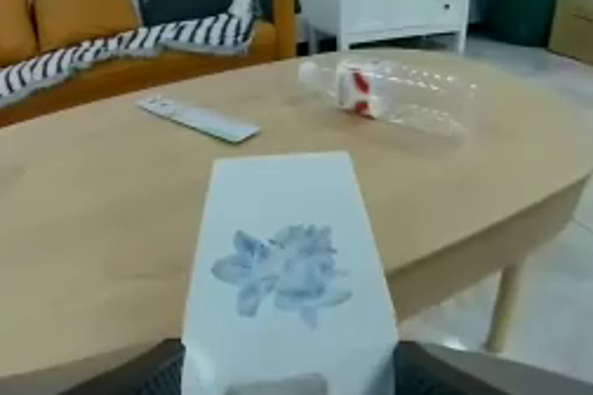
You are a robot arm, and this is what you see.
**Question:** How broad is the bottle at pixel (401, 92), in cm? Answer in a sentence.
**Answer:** From the image, the width of the bottle at pixel (401, 92) is estimated at 6.5 centimetres.

